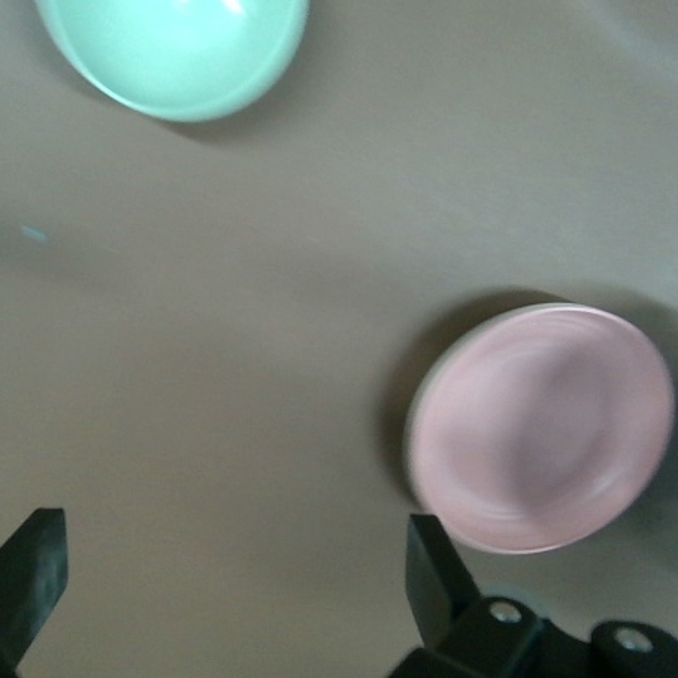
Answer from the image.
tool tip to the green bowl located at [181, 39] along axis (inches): 7.6
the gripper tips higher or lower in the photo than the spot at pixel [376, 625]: higher
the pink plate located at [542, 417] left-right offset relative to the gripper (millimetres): 214 right
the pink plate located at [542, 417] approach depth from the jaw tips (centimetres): 27.1
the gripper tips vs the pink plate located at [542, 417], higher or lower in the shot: lower
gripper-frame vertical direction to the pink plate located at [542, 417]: down
